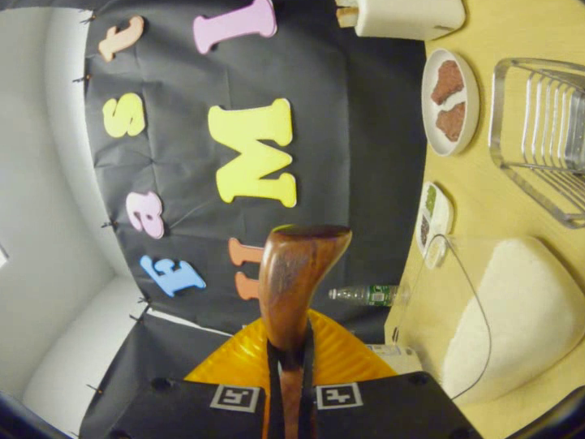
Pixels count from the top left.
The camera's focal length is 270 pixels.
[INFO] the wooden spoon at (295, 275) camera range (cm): 9.4
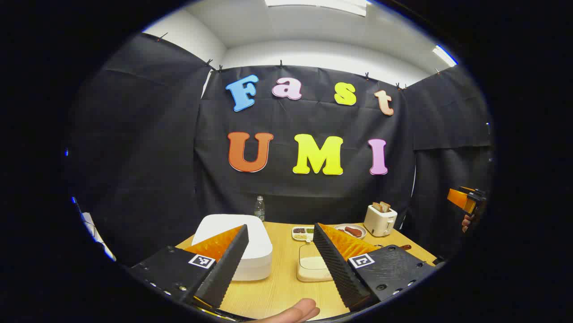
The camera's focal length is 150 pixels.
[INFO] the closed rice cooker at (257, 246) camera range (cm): 31.4
